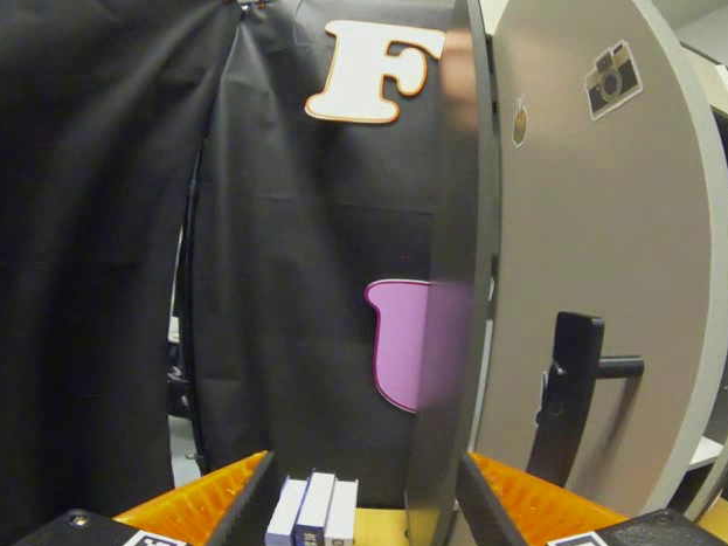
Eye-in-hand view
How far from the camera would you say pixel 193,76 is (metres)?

Roughly 0.564 m from the viewpoint.

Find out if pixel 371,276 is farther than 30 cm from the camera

Yes.

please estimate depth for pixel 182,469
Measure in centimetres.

Around 62.9 cm.

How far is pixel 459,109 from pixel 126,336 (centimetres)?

It comes to 61.8 cm.

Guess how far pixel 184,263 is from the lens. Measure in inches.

24.8 in from the camera.

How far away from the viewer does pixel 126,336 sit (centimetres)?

Roughly 50.8 cm.

